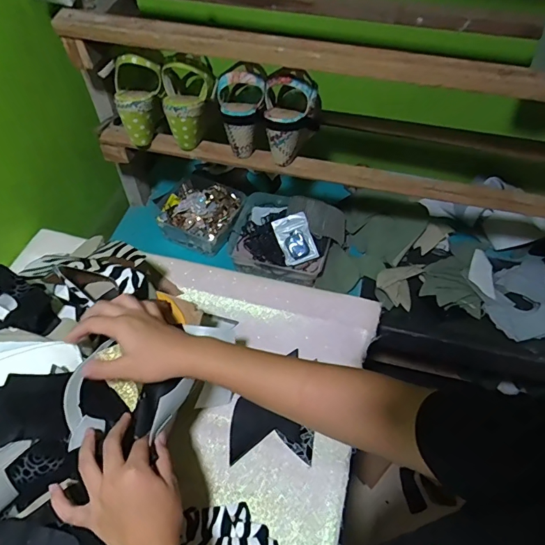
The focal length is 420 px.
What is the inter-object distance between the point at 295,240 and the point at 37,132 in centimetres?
49.4

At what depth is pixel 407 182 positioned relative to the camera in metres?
0.682

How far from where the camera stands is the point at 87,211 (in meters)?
0.883

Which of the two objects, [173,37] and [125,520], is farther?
[173,37]

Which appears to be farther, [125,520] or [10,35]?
[10,35]

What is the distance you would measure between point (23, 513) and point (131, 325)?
0.674 feet

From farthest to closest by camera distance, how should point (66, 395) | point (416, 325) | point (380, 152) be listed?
1. point (380, 152)
2. point (416, 325)
3. point (66, 395)

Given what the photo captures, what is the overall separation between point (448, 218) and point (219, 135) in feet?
1.876

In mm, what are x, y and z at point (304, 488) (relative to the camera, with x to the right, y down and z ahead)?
(41, 277, 538)

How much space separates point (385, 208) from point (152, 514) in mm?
780

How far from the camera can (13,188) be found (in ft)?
2.256

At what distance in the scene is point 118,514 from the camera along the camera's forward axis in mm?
372

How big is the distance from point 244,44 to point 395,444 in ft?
1.710

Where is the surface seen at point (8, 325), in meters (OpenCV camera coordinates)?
(-0.291, 0.059, 0.463)

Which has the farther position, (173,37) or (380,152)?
(380,152)

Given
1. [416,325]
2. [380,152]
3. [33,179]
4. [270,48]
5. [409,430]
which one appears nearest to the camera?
[409,430]

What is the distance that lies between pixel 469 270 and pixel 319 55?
0.538 metres

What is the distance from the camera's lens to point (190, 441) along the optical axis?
566mm

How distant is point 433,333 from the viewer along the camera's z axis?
31.20 inches

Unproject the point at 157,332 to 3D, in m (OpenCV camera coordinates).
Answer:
(-0.115, 0.059, 0.420)

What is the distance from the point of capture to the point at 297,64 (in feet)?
1.870

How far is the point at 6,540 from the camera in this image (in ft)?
1.273

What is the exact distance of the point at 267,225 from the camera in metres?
0.853
